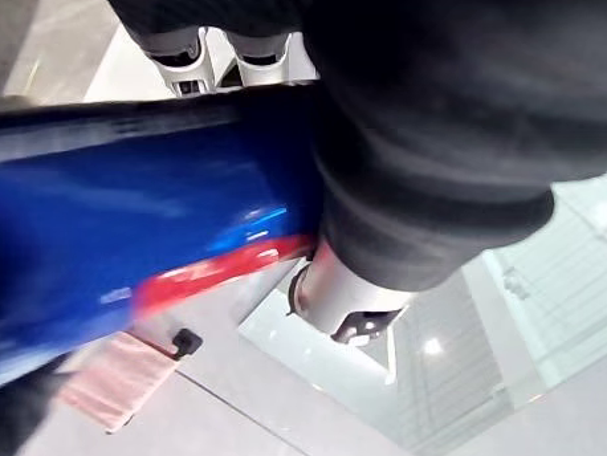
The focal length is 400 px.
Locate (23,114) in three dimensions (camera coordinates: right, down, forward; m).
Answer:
(-0.052, -0.021, 0.076)

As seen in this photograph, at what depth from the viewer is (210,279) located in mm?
98

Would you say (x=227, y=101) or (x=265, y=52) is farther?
(x=265, y=52)

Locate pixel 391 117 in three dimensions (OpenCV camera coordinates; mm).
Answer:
(13, -16, 56)

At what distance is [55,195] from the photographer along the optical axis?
82 millimetres

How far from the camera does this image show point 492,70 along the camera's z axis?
0.048 metres

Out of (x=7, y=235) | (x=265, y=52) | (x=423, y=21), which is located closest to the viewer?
(x=423, y=21)

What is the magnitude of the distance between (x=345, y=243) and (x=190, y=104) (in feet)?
0.152

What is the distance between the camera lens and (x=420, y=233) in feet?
0.210

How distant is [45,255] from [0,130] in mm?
25

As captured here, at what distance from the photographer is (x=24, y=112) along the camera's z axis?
78 mm

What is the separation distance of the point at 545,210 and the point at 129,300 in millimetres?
87

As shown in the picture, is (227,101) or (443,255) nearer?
(443,255)

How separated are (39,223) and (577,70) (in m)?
0.095

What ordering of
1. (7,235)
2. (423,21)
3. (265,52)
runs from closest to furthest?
(423,21) < (7,235) < (265,52)

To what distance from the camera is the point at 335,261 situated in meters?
0.088

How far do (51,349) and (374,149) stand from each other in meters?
0.080

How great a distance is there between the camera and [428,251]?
0.223ft

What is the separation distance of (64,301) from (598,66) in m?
0.101

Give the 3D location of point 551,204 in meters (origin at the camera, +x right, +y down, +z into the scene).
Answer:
(0.042, -0.004, 0.066)

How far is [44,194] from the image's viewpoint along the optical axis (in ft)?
0.268

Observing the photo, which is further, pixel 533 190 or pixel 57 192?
pixel 57 192

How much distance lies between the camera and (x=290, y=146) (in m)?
0.092
